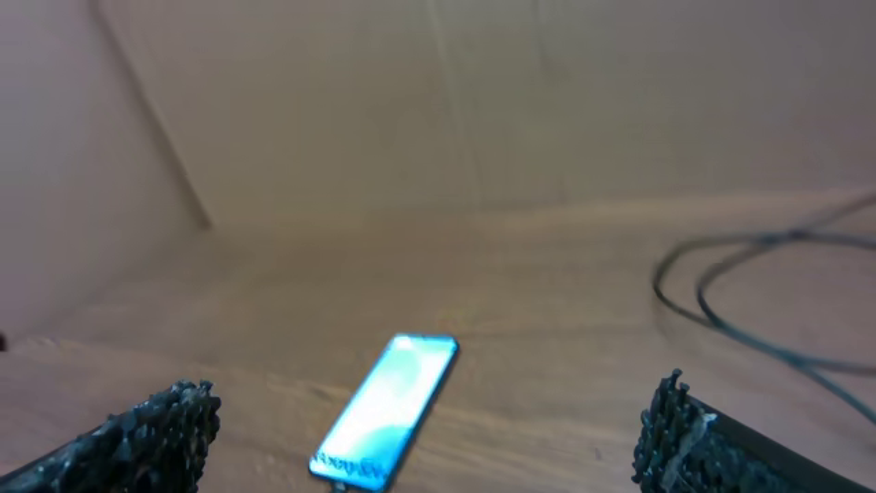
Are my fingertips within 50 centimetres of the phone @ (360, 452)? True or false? true
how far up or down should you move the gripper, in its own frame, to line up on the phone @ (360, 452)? down 22.2 centimetres
